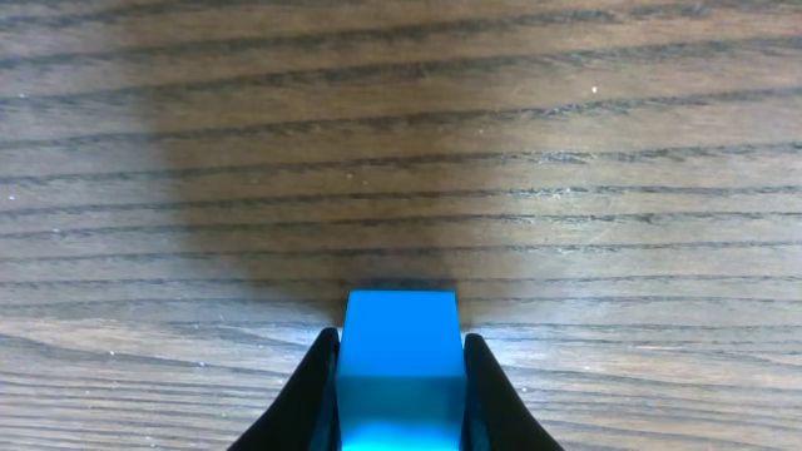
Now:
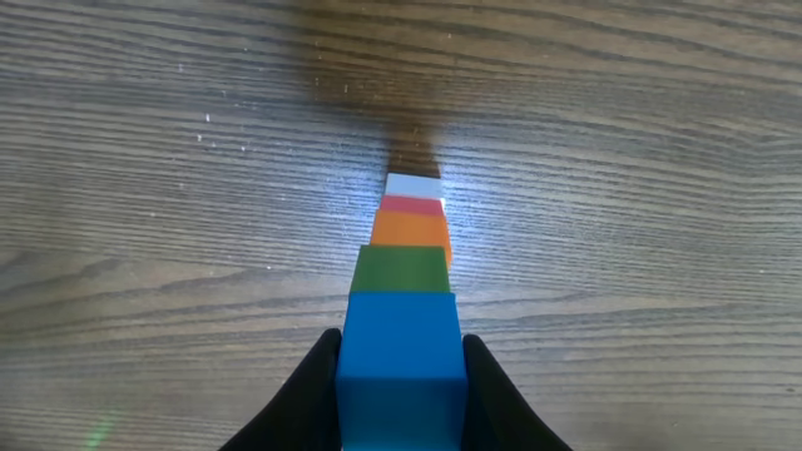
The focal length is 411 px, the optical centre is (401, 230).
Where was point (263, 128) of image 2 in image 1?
out of view
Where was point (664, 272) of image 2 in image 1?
out of view
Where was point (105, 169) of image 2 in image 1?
out of view
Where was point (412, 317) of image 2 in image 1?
moved
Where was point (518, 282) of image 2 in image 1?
out of view
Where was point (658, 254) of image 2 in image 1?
out of view
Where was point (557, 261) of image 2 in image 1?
out of view
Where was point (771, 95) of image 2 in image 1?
out of view
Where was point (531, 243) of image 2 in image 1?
out of view
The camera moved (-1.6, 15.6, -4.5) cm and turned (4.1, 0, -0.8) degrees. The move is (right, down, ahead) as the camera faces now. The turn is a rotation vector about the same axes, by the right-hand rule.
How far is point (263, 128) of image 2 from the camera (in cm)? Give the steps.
In image 1: out of view, so can't triangulate
Depth: about 18.8 cm
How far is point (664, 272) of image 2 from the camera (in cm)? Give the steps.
In image 1: out of view, so can't triangulate
Depth: about 21.6 cm
